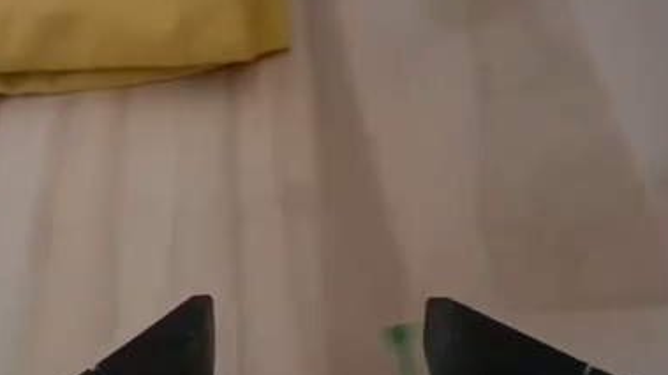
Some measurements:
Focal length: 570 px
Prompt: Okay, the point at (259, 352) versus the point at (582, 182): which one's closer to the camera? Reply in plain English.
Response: Out of the point at (259, 352) and the point at (582, 182), closest to the camera is the point at (259, 352).

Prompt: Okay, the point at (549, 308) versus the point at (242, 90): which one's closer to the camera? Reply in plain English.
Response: Out of the point at (549, 308) and the point at (242, 90), closest to the camera is the point at (549, 308).

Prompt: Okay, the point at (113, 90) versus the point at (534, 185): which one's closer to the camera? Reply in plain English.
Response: Out of the point at (113, 90) and the point at (534, 185), closest to the camera is the point at (534, 185).

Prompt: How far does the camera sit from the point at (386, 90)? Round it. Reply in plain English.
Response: Relative to the camera, the point at (386, 90) sits at a depth of 20 cm.

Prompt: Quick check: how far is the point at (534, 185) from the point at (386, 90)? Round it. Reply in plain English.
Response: distance from the point at (534, 185) to the point at (386, 90) is roughly 6 cm

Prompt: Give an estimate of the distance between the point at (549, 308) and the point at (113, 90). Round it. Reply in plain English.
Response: The Euclidean distance from the point at (549, 308) to the point at (113, 90) measures 16 cm.

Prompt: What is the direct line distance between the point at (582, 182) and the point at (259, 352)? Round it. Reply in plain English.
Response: Measured point to point, the point at (582, 182) and the point at (259, 352) are 11 cm apart.

